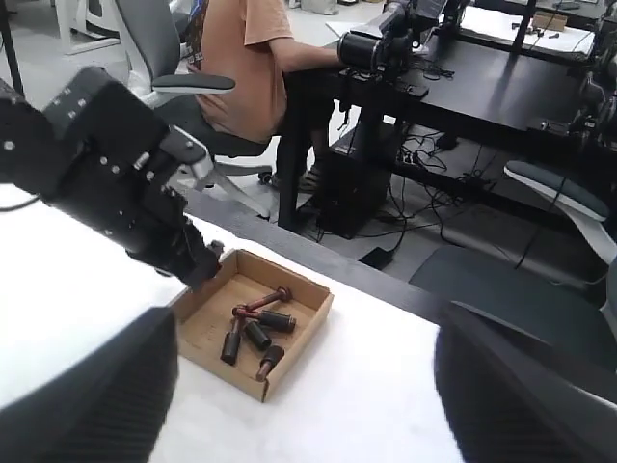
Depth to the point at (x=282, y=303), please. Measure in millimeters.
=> 618 mm, roughly.
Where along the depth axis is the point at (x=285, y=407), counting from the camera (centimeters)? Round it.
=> The camera is 50 cm from the point at (x=285, y=407).
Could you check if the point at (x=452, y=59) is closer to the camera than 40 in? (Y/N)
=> N
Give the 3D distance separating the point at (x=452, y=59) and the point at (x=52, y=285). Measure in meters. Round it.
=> Around 1.49 m, point to point.
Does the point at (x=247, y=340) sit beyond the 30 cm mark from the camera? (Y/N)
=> Y
